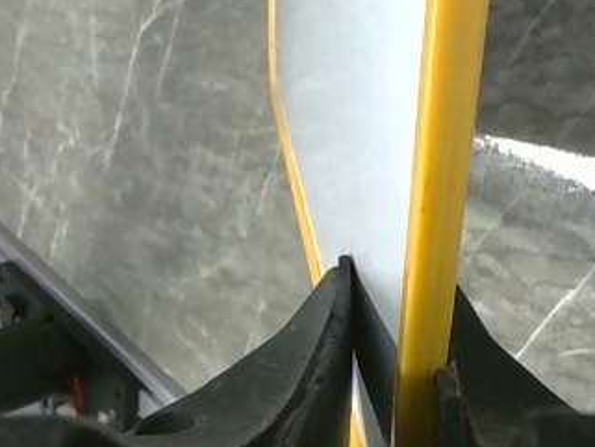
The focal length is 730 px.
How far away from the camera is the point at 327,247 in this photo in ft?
0.594

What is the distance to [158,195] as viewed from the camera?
46.7cm

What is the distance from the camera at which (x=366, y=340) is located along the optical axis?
0.127 metres

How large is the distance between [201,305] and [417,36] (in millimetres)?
382

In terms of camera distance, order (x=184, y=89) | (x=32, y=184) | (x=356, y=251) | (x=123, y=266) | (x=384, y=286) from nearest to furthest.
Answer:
(x=384, y=286)
(x=356, y=251)
(x=184, y=89)
(x=123, y=266)
(x=32, y=184)

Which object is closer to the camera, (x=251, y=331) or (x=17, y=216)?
(x=251, y=331)

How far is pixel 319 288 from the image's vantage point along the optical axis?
0.437ft

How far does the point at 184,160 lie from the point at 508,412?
1.232ft

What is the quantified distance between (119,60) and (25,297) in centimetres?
25.5

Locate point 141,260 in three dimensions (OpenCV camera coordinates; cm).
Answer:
(-9.9, 2.4, 50.1)

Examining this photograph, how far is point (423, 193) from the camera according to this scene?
9.1 cm

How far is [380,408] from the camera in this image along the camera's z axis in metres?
0.113

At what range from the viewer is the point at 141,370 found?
0.529 m

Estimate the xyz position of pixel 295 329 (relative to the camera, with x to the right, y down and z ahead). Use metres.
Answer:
(0.000, 0.016, 0.111)

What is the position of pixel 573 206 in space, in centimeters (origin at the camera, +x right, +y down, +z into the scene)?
(10.0, -0.6, 25.4)

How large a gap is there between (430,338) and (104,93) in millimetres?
428

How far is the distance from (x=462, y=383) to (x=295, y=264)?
0.294 metres

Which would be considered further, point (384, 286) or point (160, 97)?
point (160, 97)

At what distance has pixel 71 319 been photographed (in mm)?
587

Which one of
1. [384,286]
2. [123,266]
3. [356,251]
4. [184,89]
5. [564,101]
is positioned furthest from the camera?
[123,266]

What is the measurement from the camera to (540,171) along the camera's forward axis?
261mm
